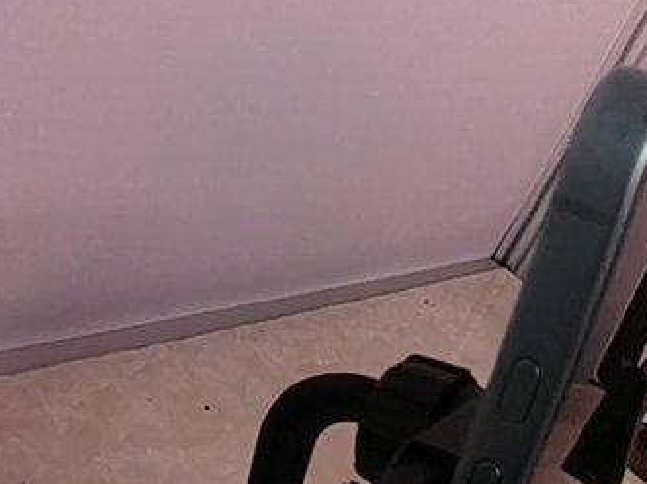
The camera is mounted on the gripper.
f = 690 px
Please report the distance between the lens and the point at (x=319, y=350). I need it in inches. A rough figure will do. 19 inches.
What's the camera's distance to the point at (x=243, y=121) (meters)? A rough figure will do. 0.42 meters.
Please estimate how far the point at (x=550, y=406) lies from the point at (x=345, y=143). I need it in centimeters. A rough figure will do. 45 centimeters.
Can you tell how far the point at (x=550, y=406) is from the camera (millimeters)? 68 millimeters.
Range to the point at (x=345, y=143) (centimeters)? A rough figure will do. 50 centimeters.
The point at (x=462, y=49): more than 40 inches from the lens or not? No.
